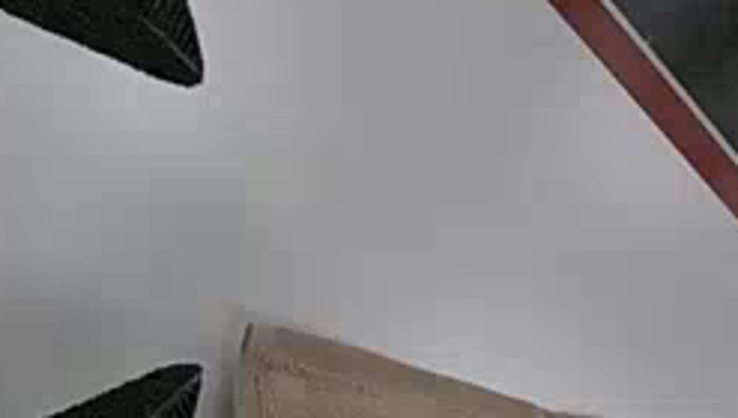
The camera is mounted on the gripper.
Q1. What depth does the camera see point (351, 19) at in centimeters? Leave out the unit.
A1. 38

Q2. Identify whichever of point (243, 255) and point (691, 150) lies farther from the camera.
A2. point (691, 150)

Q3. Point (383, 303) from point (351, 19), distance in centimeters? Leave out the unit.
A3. 17

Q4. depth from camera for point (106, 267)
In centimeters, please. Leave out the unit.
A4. 24

